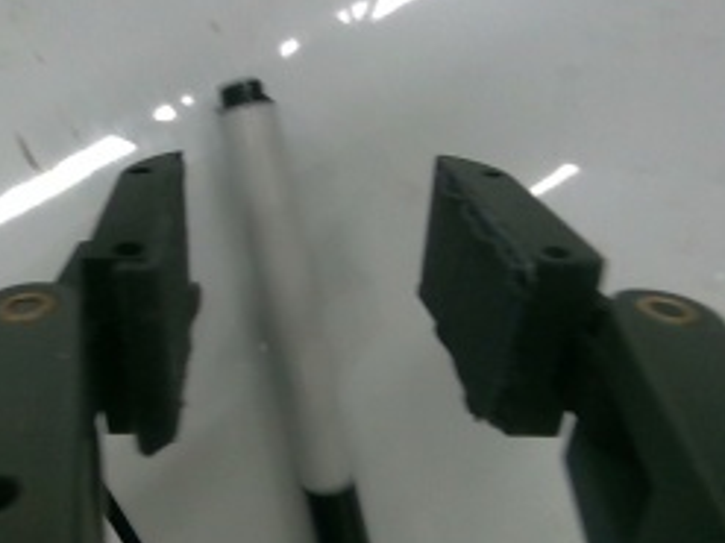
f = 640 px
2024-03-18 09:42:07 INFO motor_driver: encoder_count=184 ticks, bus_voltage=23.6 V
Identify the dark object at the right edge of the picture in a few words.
A gripper jaw
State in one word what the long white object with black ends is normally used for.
Writing
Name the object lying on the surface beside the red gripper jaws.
The jaws are black, not red; a marker lies there.
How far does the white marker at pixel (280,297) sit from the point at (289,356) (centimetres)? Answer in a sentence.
As the crow flies, the point at (289,356) to the white marker at pixel (280,297) is 1.1 centimeters.
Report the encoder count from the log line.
184 ticks
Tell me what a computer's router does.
Directs data between networks
